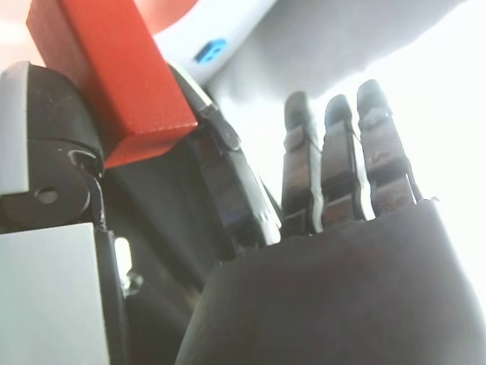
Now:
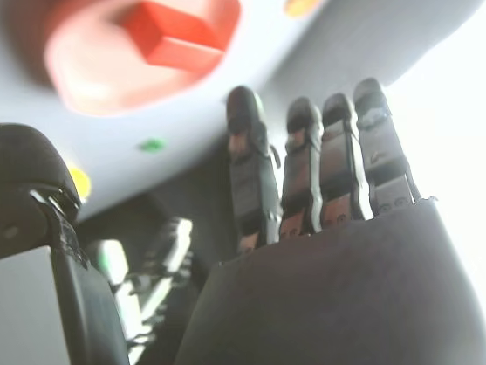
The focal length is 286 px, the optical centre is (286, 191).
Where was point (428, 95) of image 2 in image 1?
[442, 61]
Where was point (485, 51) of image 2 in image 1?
out of view
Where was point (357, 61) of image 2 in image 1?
[361, 13]
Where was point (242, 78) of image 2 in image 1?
[217, 25]
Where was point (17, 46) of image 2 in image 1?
out of view
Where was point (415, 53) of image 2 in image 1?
[435, 8]
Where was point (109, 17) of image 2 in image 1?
out of view
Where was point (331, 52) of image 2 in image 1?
out of view
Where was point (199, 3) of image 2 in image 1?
out of view
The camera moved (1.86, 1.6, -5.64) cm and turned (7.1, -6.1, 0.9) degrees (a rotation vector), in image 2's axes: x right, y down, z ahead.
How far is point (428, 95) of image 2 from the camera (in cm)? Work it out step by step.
Match in image 1: (442, 61)
Lens distortion: small
With the camera's turn undone = (442, 61) rotated by (-7.1, 6.1, -0.9) degrees = (473, 92)
Disparity in x = 473 − 428 = 45 px
Pixels from centre = 473 − 286 = 187 px
Depth = (focal length × move right − pixels from centre × move ahead) ÷ disparity = (286 × 1.86 − 187 × (-5.64)) ÷ 45 = (531.96 − (-1054.68)) ÷ 45 = 1586.64 ÷ 45 = 35.3 cm
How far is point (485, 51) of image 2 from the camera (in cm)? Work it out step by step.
Match in image 1: out of view, so can't triangulate
Depth ≈ 29.2 cm
